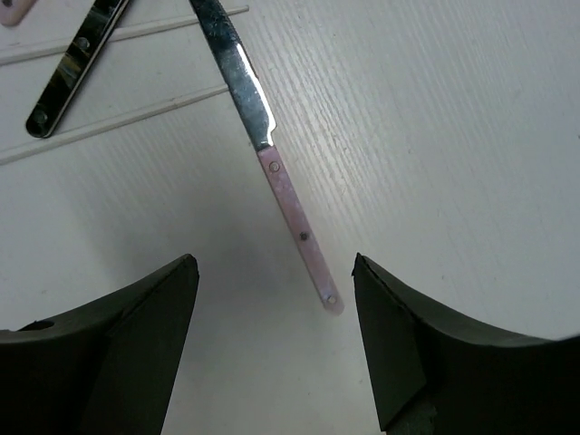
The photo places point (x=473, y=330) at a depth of 7.4 cm.
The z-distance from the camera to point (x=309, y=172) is 21.9 cm.
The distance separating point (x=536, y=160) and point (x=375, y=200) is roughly 10.8 cm.
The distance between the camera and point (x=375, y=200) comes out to 22.5 cm.
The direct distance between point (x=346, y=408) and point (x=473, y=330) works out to 21.1 cm.
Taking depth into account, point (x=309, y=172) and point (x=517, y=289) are 16.8 cm apart.
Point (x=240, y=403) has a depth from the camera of 24.7 cm.
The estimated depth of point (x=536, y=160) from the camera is 22.7 cm.
